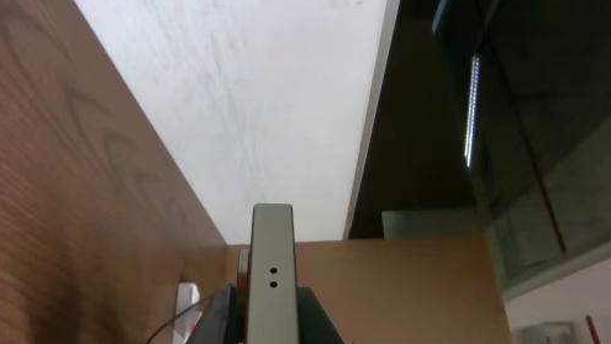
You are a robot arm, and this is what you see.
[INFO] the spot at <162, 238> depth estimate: 701 mm
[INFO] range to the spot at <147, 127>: 649 mm
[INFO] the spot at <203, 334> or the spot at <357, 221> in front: The spot at <203, 334>
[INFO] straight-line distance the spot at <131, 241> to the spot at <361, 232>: 790 mm
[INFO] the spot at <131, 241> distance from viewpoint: 570 mm
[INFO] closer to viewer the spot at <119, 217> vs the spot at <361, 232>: The spot at <119, 217>
